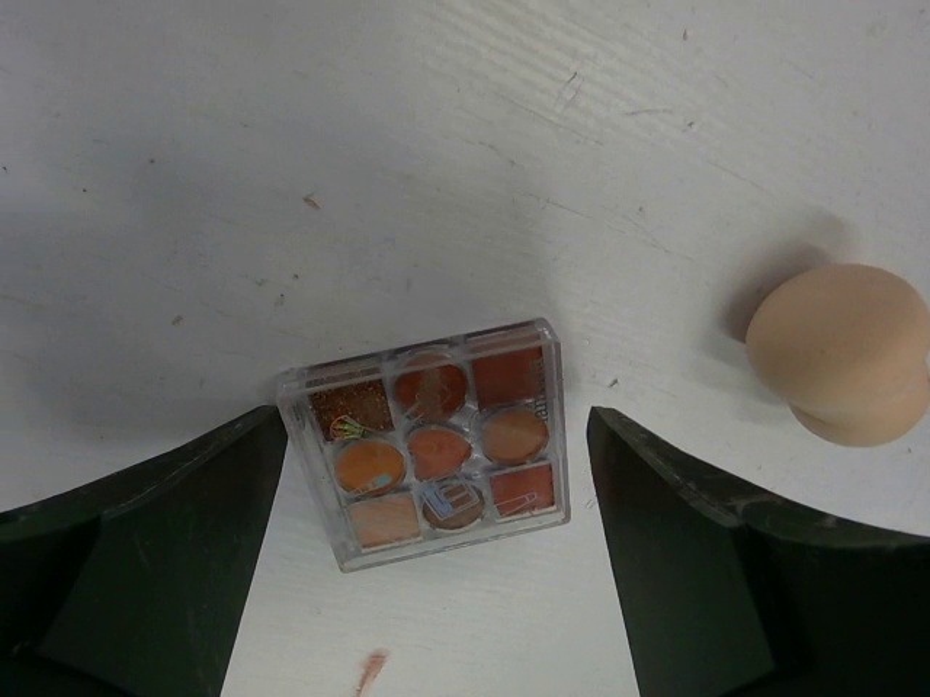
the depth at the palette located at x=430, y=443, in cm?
15.7 cm.

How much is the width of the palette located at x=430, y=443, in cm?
7.4 cm.

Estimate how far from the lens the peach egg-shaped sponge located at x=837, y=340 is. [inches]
5.1 in.

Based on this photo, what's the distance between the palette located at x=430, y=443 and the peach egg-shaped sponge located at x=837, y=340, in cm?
10.2 cm.

